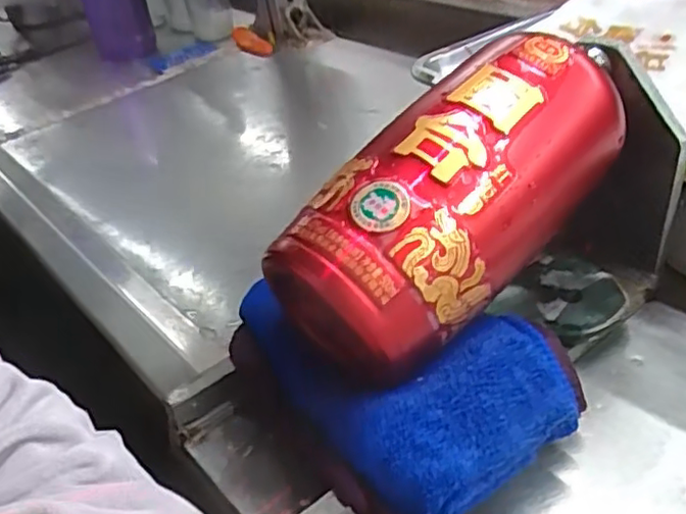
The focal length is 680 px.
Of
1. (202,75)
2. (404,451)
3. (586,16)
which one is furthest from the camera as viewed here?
(202,75)

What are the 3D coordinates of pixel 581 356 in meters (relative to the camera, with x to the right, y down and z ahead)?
(0.119, 0.050, 0.338)

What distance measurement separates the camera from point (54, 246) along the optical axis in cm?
49.3

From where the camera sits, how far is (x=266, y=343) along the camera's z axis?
31.2 centimetres

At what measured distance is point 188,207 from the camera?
0.891 m

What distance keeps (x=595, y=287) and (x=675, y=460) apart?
0.097m

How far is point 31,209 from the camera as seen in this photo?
531 millimetres

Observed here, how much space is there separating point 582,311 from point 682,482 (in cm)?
9.1

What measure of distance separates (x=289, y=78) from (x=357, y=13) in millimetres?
144

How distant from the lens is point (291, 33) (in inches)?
31.65

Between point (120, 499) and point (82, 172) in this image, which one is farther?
point (82, 172)

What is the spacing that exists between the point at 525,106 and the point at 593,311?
0.118m

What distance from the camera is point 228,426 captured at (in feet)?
1.041

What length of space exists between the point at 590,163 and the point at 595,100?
0.091ft

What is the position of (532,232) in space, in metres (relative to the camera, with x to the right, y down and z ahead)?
(0.081, -0.011, 0.291)

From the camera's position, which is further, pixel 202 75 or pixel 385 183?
pixel 202 75

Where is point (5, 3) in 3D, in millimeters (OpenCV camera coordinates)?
(-474, -357, 953)

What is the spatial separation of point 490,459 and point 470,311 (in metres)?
0.056

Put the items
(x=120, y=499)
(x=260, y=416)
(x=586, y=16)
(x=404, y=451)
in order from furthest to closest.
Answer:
(x=586, y=16) > (x=260, y=416) > (x=404, y=451) > (x=120, y=499)

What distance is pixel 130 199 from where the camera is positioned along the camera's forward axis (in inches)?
33.52

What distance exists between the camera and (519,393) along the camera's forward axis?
26.3cm

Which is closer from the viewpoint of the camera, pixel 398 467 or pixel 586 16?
pixel 398 467

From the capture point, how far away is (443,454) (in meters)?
0.244
